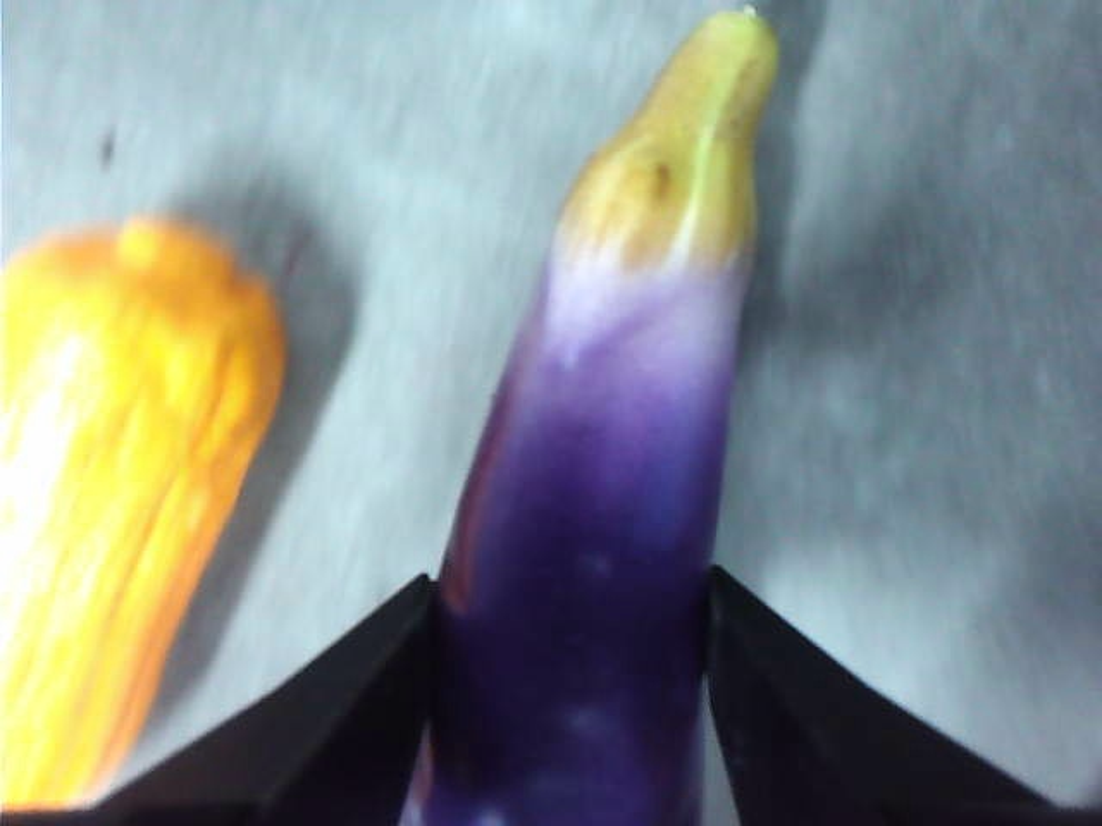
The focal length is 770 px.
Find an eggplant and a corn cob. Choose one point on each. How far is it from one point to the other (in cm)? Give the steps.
Eggplant: at (605, 517), depth ≈ 9.6 cm
Corn cob: at (121, 480), depth ≈ 12.3 cm
Gap in the image plane ≈ 7.5 cm
Depth gap = 12.3 − 9.6 = 2.7 cm
Distance = √(gap in the image plane² + depth gap²) = √(7.5² + 2.7²) = 8.0 cm
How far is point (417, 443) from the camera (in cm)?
14.8
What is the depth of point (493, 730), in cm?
9.6
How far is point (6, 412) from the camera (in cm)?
11.7
